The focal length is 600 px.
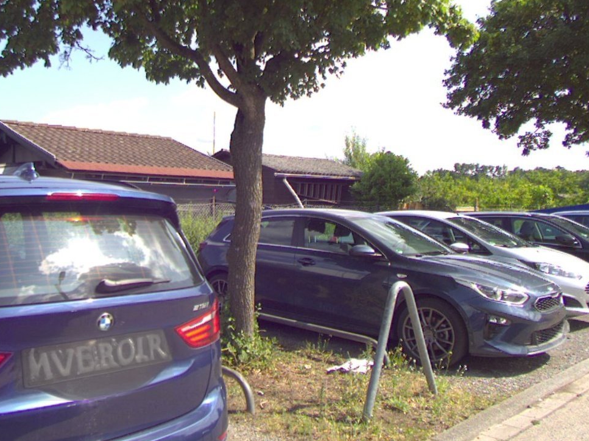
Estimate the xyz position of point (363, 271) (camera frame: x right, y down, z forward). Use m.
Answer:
(0.68, 0.50, 6.47)

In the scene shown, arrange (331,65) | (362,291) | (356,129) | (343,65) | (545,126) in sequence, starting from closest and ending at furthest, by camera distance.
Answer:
(343,65) → (331,65) → (362,291) → (545,126) → (356,129)

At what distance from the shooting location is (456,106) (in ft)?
60.3

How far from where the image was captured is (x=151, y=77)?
571 cm

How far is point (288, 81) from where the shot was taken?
17.4 feet

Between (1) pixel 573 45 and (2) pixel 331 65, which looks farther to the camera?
(1) pixel 573 45

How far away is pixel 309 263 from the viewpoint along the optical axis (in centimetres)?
693

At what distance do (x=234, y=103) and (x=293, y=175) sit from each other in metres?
11.5

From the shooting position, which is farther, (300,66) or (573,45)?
(573,45)

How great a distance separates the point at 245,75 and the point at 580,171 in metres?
45.9

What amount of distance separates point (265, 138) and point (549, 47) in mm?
11646

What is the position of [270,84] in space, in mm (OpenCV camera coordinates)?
(-224, -1180, 5472)

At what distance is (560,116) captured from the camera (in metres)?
19.3

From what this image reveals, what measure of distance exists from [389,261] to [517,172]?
119ft

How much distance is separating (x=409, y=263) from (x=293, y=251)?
1.31 metres

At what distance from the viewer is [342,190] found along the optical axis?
1932 cm

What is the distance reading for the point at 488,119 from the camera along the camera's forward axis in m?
17.9

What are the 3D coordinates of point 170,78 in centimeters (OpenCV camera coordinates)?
(-119, -132, 567)

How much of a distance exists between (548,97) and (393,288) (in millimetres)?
13301

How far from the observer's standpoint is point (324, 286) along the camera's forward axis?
675 centimetres

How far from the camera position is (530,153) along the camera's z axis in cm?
2206

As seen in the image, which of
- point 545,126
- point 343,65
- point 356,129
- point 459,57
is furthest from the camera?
point 356,129

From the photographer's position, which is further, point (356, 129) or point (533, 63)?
point (356, 129)
